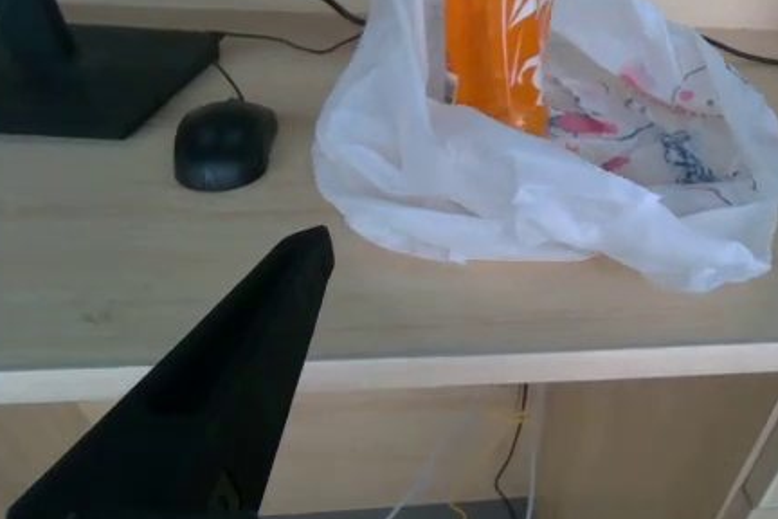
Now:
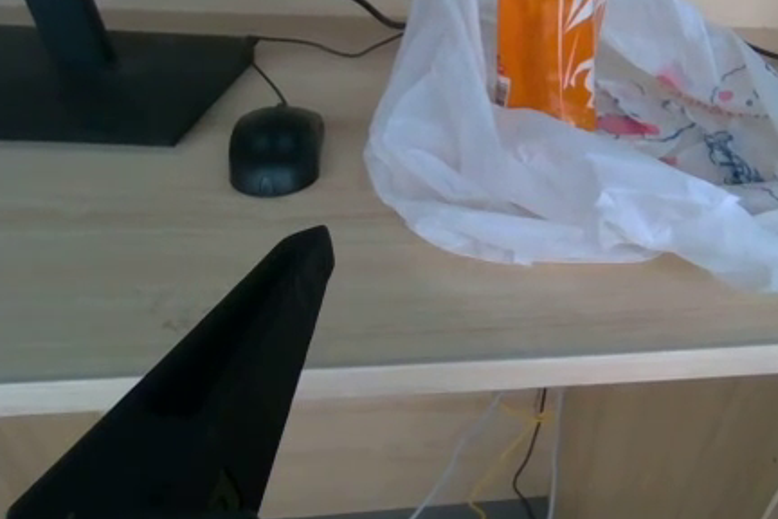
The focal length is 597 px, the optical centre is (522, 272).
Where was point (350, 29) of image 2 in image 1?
[319, 26]
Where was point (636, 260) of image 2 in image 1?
[574, 259]
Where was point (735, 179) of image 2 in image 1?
[687, 178]
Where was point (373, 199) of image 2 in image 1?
[318, 195]
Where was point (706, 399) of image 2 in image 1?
[667, 400]
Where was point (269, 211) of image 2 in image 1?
[211, 205]
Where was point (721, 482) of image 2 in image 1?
[679, 484]
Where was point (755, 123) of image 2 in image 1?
[716, 123]
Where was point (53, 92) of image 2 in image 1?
[7, 85]
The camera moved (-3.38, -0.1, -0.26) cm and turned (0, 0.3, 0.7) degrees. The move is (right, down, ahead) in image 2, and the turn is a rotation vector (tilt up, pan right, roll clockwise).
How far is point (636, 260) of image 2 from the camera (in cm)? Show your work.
Same point in image 1: (574, 259)
Lens distortion: small
Without the rotation = (574, 259) rotated by (0, -0.3, -0.7) degrees = (571, 258)
Parallax in x = 571 - 636 = -65 px
Pixels from centre = 571 - 522 = 49 px
Depth = (focal length * move right - pixels from centre * move ahead) / parallax = (597 * (-3.38) - 49 * (-0.26)) / (-65) = (-2017.86 - (-12.74)) / (-65) = -2005.12 / (-65) = 30.8 cm
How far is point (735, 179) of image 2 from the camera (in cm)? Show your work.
Same point in image 1: (687, 178)
Lens distortion: small
Without the rotation = (687, 178) rotated by (0, -0.3, -0.7) degrees = (682, 176)
Parallax in x = 682 - 735 = -53 px
Pixels from centre = 682 - 522 = 160 px
Depth = (focal length * move right - pixels from centre * move ahead) / parallax = (597 * (-3.38) - 160 * (-0.26)) / (-53) = (-2017.86 - (-41.6)) / (-53) = -1976.26 / (-53) = 37.3 cm
